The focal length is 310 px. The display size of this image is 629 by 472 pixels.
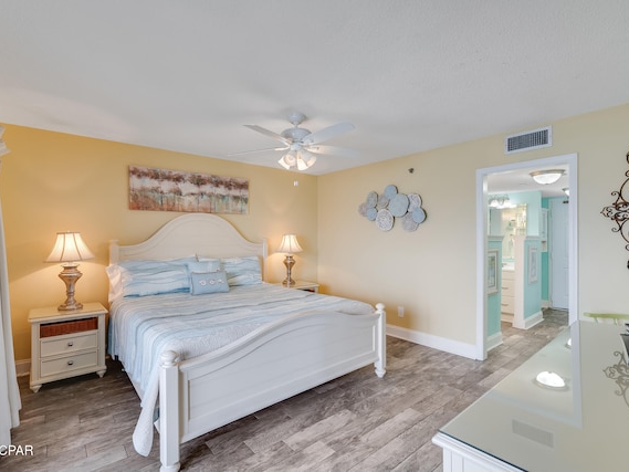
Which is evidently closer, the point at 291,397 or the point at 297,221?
the point at 291,397

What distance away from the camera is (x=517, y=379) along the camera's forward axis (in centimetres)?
111

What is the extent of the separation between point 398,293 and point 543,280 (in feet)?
12.2

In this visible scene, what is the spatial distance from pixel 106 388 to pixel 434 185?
400cm

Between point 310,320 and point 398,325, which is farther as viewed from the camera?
point 398,325

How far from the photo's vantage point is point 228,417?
6.60 ft

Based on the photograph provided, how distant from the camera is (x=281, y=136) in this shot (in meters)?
2.72

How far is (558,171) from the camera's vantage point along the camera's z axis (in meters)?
3.78

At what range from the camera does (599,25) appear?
1642mm

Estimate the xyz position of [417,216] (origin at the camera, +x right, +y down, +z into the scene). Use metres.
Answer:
(1.28, -0.25, 3.96)

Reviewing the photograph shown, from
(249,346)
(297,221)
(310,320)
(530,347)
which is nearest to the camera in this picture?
(249,346)

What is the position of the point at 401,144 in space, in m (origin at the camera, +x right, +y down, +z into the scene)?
(1.01, -1.07, 3.66)

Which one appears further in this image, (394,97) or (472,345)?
(472,345)

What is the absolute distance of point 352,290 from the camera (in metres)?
4.87

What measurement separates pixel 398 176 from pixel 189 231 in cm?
281

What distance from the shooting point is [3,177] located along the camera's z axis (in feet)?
9.44

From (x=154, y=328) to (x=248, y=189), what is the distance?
107 inches

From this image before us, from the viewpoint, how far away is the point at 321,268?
5.38 meters

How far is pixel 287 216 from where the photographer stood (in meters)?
5.00

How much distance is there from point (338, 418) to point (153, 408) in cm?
130

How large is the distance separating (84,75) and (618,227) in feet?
13.8

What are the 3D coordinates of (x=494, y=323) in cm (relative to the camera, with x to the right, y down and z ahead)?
(229, 111, 404)

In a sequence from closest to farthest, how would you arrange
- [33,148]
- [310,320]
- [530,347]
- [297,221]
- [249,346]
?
[249,346] → [310,320] → [33,148] → [530,347] → [297,221]
